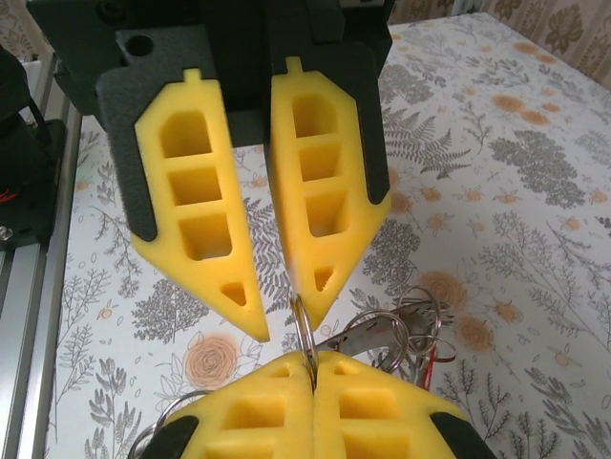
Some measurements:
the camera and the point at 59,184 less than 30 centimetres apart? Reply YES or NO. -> NO
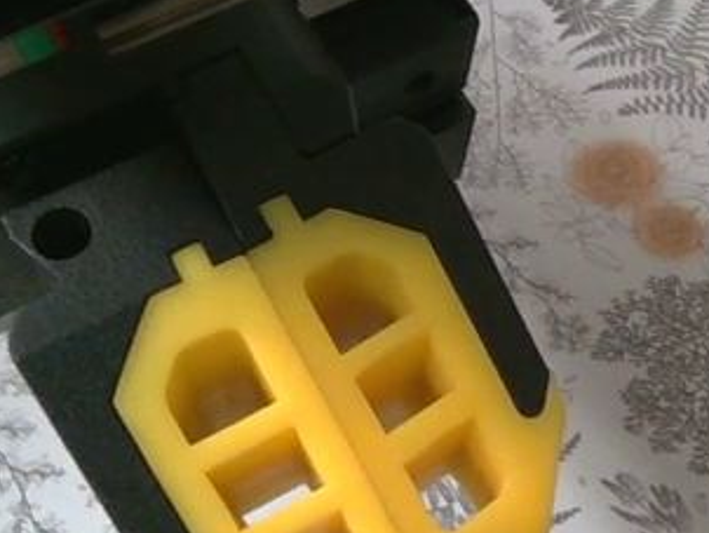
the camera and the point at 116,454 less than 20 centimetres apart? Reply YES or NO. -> YES
